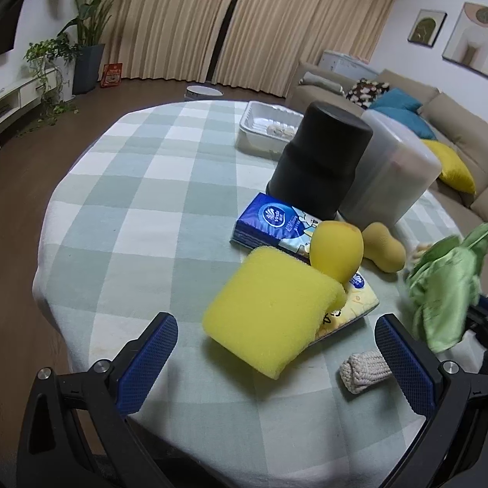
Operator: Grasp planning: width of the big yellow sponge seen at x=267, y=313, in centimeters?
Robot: 5.8 centimeters or so.
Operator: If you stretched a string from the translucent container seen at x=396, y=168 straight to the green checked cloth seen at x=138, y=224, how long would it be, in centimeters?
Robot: Around 25.4 centimeters, point to point.
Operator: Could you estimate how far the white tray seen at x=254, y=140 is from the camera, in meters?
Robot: Estimated at 0.317 meters.
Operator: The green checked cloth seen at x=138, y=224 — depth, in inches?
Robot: Depth: 7.2 inches.
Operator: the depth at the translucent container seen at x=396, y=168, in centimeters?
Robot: Roughly 21.6 centimeters.
